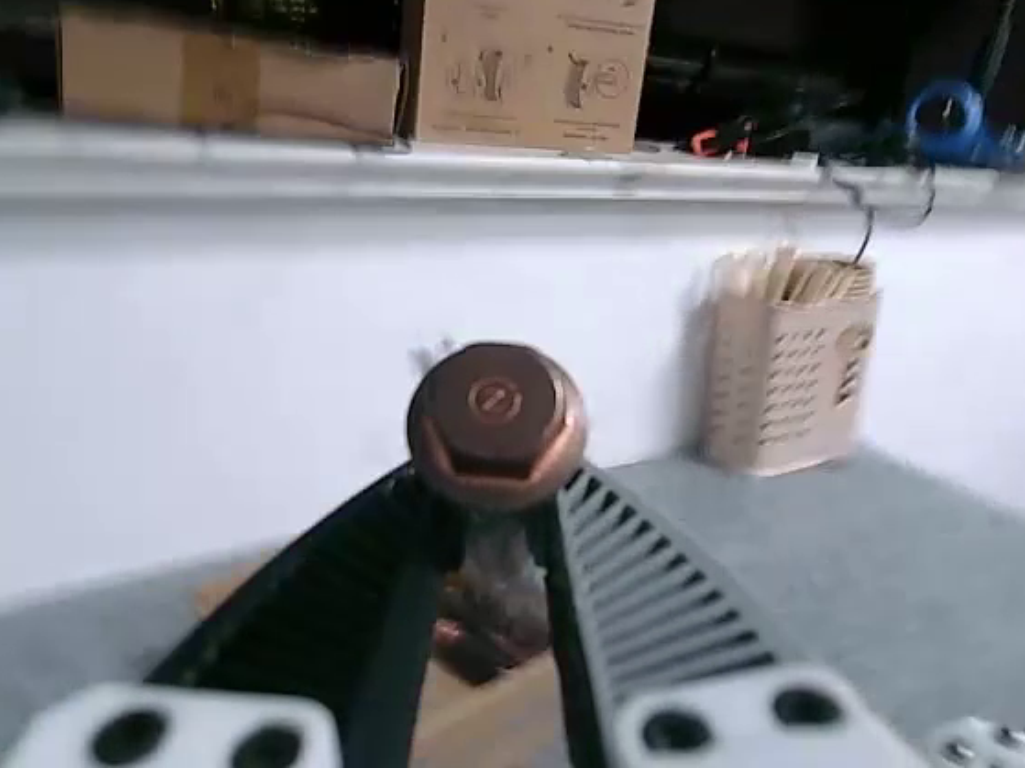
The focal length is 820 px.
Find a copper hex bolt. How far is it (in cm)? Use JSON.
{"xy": [477, 429], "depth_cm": 10.7}
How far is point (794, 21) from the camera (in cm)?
113.2
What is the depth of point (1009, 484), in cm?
110.7
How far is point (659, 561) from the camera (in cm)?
10.0
